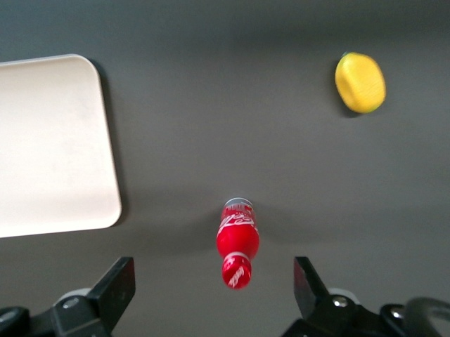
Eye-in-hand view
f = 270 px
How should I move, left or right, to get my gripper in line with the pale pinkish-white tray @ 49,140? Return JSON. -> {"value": "left"}
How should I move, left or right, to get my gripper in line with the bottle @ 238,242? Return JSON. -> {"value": "right"}
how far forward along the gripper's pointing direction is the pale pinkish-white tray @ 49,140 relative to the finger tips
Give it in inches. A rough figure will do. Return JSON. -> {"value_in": 10}
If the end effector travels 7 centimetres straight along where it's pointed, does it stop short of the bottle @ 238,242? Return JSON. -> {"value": true}
